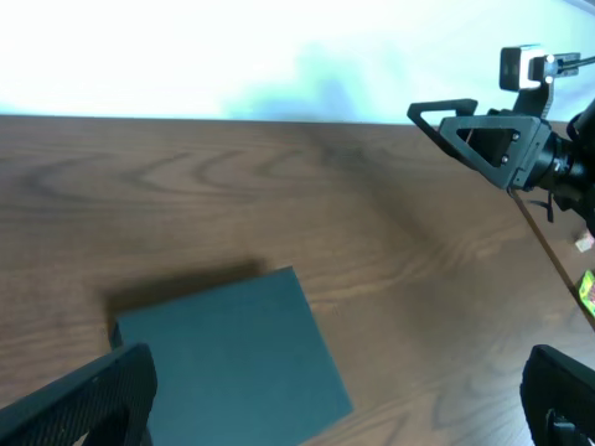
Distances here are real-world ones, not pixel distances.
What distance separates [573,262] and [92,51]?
112.1cm

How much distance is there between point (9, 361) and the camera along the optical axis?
0.415 metres

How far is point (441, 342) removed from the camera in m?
0.661

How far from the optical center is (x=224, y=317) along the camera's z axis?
17.37 inches

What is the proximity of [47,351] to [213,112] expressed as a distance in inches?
16.77

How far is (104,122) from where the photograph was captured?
593 millimetres

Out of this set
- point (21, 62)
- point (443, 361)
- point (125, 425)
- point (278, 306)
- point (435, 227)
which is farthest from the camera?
point (435, 227)

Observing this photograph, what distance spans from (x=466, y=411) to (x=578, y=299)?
0.526 m

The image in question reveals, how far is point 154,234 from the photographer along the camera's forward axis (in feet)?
1.777

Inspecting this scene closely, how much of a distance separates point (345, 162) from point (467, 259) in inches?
12.66

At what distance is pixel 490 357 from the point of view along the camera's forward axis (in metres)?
0.692

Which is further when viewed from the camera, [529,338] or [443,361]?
[529,338]

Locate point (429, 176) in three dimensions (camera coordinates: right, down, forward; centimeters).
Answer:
(29.7, -10.4, 88.0)

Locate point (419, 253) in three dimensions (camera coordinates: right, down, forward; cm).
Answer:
(23.2, 5.8, 74.5)

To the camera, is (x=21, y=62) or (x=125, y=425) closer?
(x=125, y=425)

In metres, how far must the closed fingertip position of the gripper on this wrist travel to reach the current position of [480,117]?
0.319

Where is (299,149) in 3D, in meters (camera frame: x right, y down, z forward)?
(0.005, -0.134, 0.738)

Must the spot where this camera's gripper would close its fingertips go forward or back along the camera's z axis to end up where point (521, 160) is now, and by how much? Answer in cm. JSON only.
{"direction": "forward", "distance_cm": 24.5}

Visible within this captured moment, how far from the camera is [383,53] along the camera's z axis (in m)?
0.710

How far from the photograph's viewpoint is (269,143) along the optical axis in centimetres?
71.3

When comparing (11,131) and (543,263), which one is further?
(543,263)

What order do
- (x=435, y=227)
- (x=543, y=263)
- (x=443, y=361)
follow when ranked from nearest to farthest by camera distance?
(x=443, y=361)
(x=435, y=227)
(x=543, y=263)

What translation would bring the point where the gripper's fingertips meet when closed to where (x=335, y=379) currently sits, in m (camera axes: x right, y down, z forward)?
(0.036, 0.146, 0.364)

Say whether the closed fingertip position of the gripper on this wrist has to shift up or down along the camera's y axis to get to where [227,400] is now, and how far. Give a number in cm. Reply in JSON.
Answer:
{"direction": "down", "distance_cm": 14.0}

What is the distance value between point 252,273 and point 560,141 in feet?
1.344

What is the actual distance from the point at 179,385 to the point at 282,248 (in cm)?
26.9

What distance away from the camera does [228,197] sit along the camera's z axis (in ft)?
2.035
